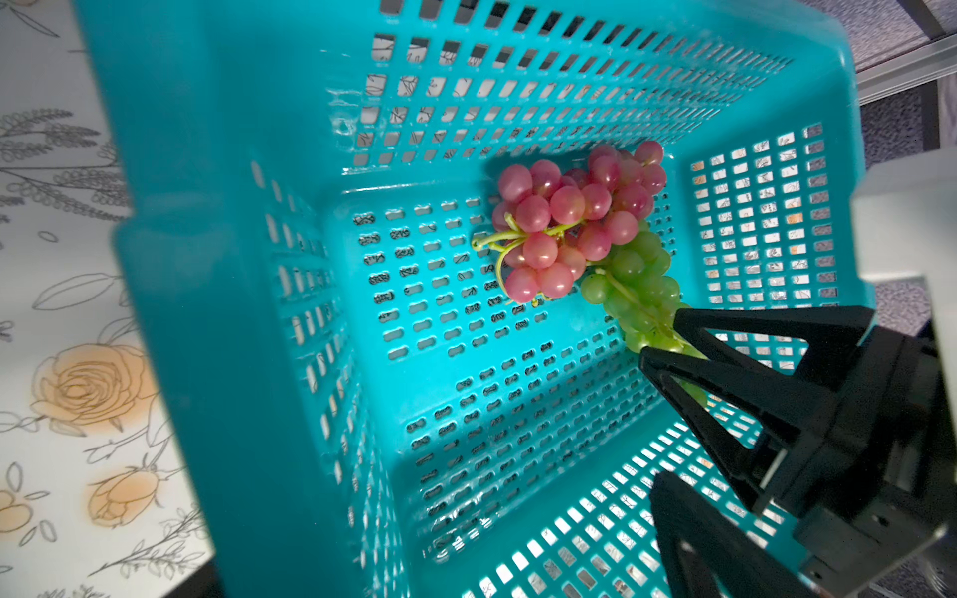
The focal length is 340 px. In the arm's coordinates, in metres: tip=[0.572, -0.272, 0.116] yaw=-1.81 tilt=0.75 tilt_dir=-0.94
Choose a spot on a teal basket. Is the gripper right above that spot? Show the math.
Teal basket: at (426, 439)
Spot straight below the gripper: (395, 418)
Offset right in the image: about 0.018 m
Offset up in the image: about -0.013 m
Image right, in the arm's axes = (cos(yaw), sin(yaw)) = (cos(-1.81), sin(-1.81)) = (-0.237, -0.972)
Image up, in the arm's axes = (-sin(yaw), cos(yaw)) = (0.972, -0.237)
Move = offset right * image right + offset up * image up = 0.018 * (-0.237, -0.972) + (-0.013) * (0.972, -0.237) = (-0.017, -0.014) m
Target = tip + move = (0.572, -0.272) + (-0.017, -0.014) = (0.555, -0.286) m
Distance to move = sqrt((-0.017)^2 + (-0.014)^2) = 0.022 m
Lined up (within 0.02 m)? 0.022 >= 0.02, so no
